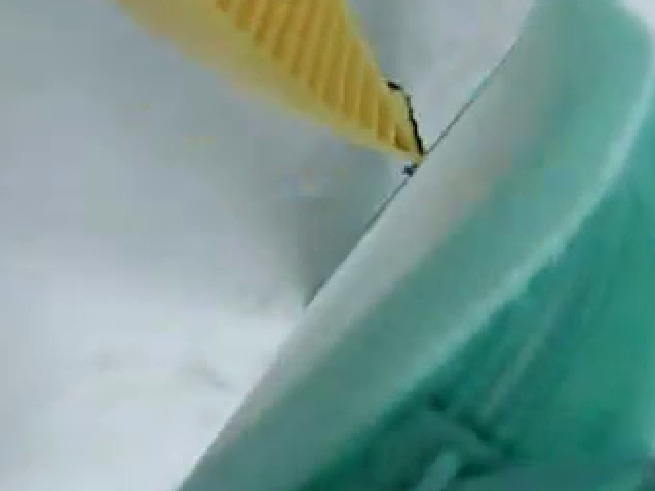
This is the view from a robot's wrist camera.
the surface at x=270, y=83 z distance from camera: 15 centimetres
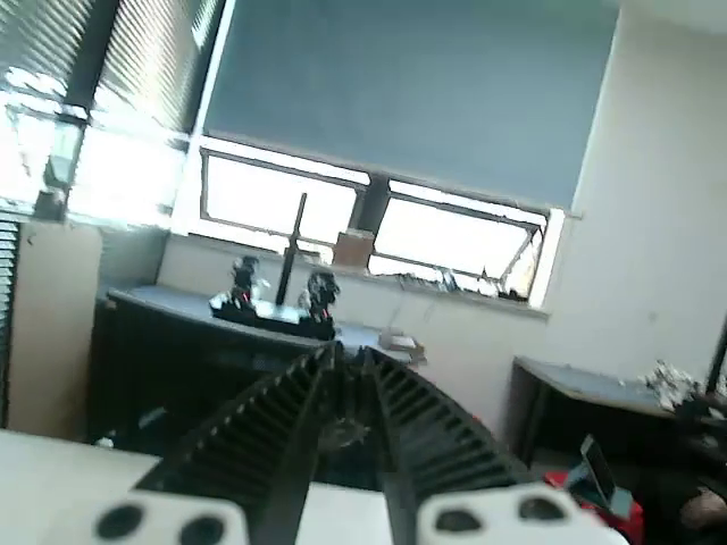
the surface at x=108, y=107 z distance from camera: 144 centimetres
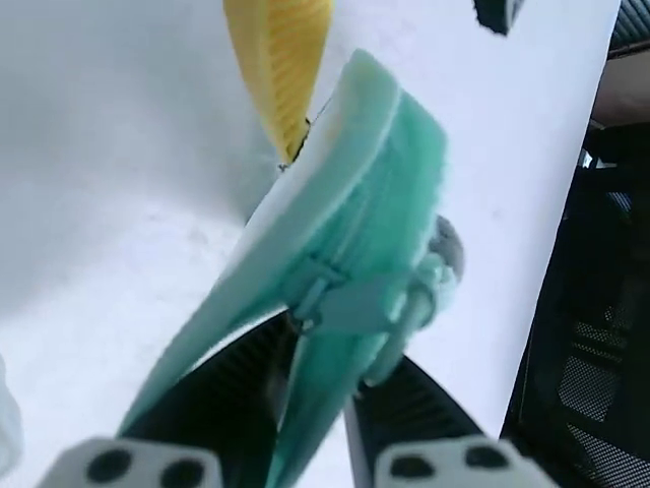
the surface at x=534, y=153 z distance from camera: 47 centimetres
